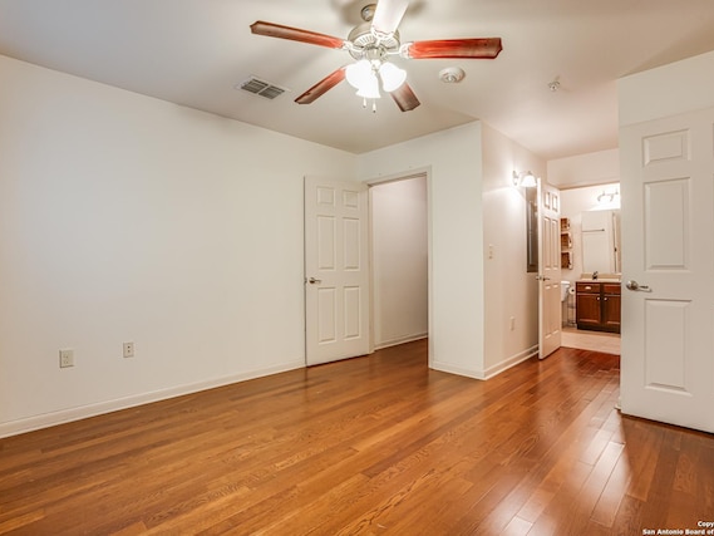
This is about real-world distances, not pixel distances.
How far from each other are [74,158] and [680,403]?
179 inches

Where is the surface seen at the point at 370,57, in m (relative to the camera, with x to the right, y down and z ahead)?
(0.08, -1.18, 2.12)

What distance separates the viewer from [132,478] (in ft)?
6.45

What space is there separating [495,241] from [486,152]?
2.88ft

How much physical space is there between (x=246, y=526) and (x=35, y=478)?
127 centimetres

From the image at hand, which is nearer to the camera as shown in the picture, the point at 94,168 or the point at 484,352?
the point at 94,168

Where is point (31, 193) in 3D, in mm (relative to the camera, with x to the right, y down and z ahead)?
(-2219, -505, 2541)

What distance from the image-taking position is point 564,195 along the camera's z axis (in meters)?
7.02

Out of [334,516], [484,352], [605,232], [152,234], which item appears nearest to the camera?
[334,516]

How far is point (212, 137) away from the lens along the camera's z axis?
11.3 ft

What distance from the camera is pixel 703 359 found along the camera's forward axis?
250cm

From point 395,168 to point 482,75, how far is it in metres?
1.70

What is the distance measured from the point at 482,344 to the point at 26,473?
342 cm

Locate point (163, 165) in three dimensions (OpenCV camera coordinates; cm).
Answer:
(-162, -86, 314)

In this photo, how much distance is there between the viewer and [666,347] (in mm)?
2642

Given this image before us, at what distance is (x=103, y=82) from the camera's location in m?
2.81

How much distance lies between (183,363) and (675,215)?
12.7 feet

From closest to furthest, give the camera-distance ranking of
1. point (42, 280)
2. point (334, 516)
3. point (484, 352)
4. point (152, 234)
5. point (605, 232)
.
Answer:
point (334, 516) < point (42, 280) < point (152, 234) < point (484, 352) < point (605, 232)

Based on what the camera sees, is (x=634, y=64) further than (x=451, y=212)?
No

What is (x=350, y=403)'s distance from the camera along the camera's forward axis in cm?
301

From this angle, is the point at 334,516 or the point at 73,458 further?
the point at 73,458

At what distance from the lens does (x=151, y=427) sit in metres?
2.58

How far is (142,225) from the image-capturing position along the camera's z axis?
9.94 ft
